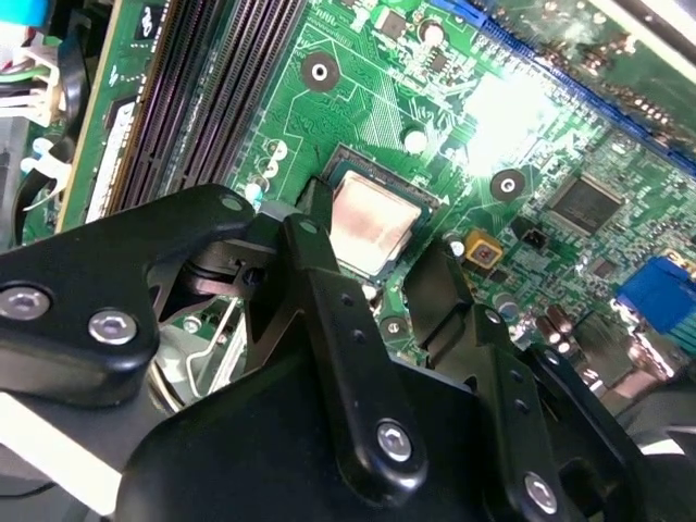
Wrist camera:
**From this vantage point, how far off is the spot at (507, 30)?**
The spot at (507, 30) sits about 11.9 cm away.

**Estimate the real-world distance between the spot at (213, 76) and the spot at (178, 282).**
About 7.3 cm, straight-line.

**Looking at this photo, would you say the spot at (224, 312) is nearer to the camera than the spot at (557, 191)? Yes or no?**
no

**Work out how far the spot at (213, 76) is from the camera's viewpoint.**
Depth: 13.6 cm.

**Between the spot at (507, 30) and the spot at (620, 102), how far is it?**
Approximately 3.6 cm.

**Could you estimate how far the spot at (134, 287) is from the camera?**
7.1 cm from the camera.

